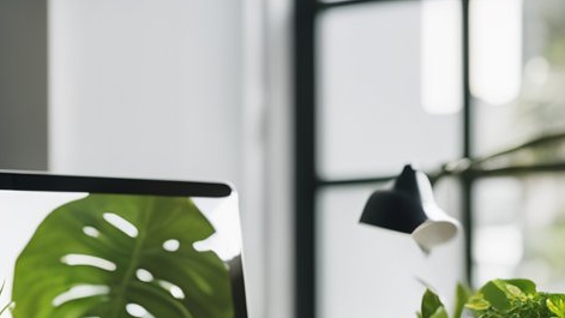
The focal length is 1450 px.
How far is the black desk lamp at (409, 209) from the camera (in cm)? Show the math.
Edges: (378, 188), (431, 253)
True span ≈ 10.8 cm
Apparent span = sqrt((431 - 378)^2 + (253 - 188)^2) = 84 px
Depth = focal length * true span / apparent span = 1450 * 10.8 / 84 = 186.4 cm
